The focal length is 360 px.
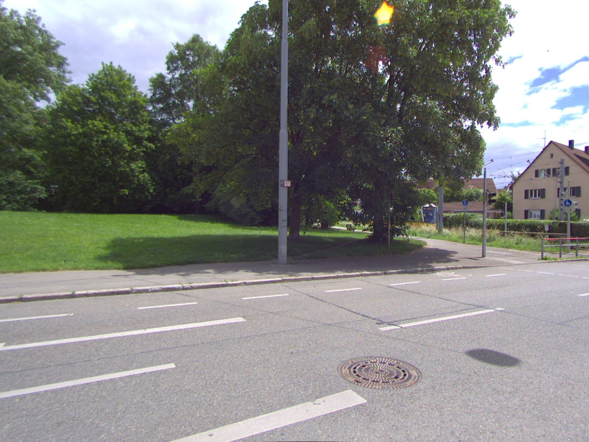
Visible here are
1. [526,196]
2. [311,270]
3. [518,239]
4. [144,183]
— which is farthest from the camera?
[526,196]

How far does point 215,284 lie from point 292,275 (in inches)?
82.1

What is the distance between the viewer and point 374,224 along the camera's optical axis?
62.1ft

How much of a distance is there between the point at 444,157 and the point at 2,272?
47.6ft

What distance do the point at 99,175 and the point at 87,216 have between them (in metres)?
14.3

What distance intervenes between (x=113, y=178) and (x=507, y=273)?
34.1 m

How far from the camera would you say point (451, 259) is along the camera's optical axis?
550 inches

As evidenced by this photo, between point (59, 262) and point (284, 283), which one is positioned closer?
point (284, 283)

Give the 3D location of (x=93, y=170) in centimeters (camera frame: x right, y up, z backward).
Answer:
(-1822, 439, -3366)

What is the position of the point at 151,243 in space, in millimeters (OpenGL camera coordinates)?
(-5877, -892, -15123)

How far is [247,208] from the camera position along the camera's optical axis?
112ft

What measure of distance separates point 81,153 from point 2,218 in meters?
12.0

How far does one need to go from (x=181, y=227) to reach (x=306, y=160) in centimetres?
1222

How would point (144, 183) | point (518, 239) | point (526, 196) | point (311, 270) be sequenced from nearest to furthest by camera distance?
point (311, 270) < point (518, 239) < point (144, 183) < point (526, 196)

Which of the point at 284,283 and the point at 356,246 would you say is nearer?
the point at 284,283

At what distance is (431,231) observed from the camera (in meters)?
30.8

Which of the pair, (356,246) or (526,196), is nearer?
(356,246)

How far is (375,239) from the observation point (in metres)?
19.2

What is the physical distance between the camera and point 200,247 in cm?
1437

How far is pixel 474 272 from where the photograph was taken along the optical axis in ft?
36.5

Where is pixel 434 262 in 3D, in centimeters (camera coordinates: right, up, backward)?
(505, -142, -1282)

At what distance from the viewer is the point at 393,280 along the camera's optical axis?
9592 millimetres

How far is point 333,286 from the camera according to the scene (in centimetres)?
874
